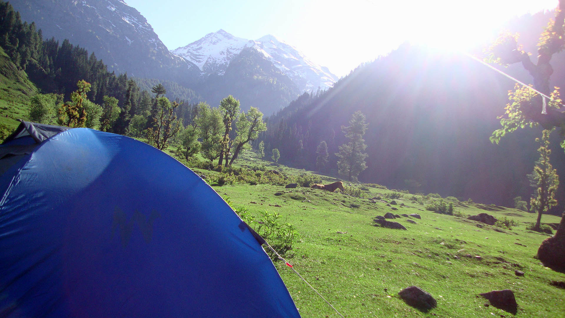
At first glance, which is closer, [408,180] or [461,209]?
[461,209]

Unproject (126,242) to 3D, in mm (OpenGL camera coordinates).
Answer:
(-2326, -1243, -3363)

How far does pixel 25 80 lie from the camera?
71.8m

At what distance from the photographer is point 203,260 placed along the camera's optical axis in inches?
137

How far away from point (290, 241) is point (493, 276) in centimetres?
654

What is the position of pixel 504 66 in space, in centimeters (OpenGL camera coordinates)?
(903, 376, -913)

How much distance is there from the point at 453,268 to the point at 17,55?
401 ft

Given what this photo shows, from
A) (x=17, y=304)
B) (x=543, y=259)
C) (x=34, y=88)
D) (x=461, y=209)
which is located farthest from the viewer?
(x=34, y=88)

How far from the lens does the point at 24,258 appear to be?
301 cm

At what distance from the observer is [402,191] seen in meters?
51.4

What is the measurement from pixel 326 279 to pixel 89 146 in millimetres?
5906

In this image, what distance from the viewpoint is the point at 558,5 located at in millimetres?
7832

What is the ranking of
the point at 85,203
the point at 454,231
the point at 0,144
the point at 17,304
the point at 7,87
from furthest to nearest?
1. the point at 7,87
2. the point at 454,231
3. the point at 0,144
4. the point at 85,203
5. the point at 17,304

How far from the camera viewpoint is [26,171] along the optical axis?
3535mm

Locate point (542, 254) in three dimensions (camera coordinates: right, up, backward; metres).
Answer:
(9.93, -3.64, -8.58)

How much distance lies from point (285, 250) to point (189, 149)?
1136 inches

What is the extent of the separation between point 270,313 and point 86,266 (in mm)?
2659

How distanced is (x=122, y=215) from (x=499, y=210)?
4731 centimetres

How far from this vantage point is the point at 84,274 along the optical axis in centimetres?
305

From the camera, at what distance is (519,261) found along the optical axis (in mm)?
8508

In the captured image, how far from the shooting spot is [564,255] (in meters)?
7.94

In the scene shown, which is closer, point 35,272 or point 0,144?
point 35,272

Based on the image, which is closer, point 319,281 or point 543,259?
point 319,281
